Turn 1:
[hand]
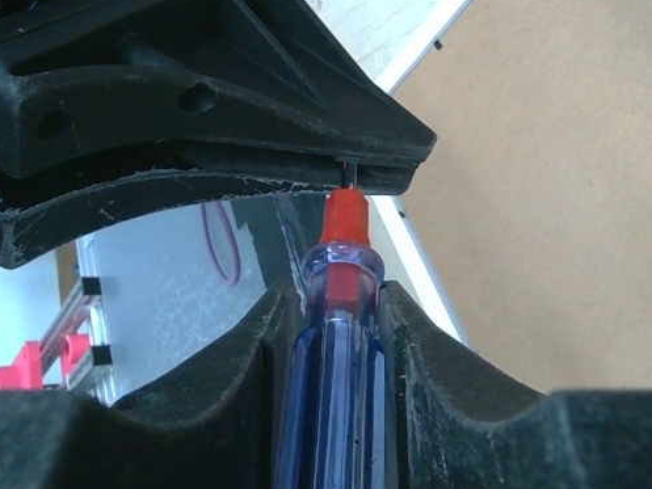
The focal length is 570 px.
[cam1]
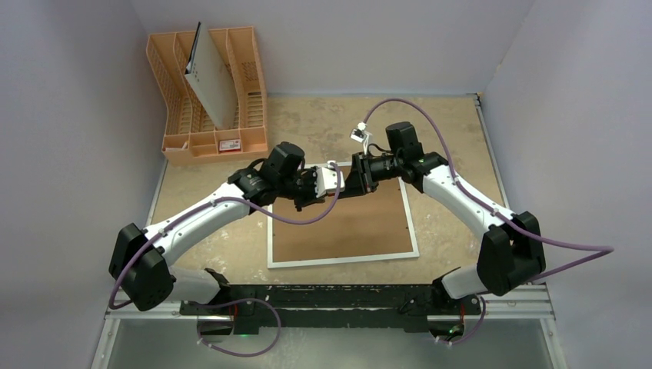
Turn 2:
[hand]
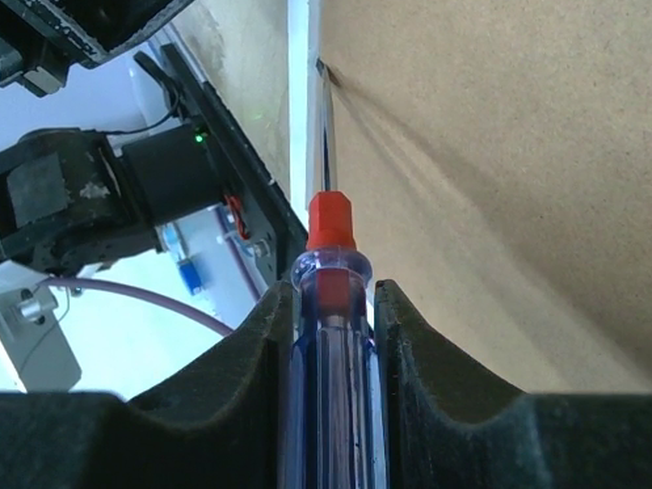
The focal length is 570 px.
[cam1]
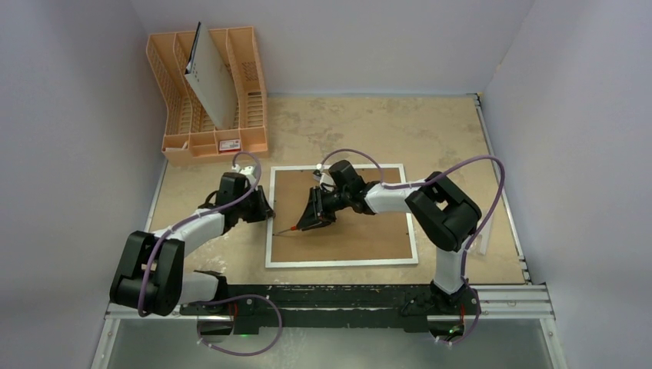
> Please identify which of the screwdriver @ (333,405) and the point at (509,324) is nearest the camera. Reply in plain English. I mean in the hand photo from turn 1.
The screwdriver @ (333,405) sits closer.
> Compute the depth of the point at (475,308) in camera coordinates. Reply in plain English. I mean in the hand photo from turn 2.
Close to 0.178 meters.
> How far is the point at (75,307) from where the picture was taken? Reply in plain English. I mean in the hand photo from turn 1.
Approximately 0.880 meters.
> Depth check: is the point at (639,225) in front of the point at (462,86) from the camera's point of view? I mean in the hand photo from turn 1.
Yes.
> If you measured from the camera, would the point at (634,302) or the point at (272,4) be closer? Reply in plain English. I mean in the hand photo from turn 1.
Should be the point at (272,4).
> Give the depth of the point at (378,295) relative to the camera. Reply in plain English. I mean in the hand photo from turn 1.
It's roughly 0.130 meters from the lens.
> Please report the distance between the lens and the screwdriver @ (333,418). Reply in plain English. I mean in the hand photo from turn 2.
Roughly 0.113 meters from the viewpoint.
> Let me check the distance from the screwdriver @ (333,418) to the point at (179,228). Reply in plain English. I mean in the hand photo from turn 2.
About 0.810 meters, straight-line.
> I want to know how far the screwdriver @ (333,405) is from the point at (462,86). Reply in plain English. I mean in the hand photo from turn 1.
roughly 0.285 meters
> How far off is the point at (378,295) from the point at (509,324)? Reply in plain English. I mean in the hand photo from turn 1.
It's about 0.215 meters.
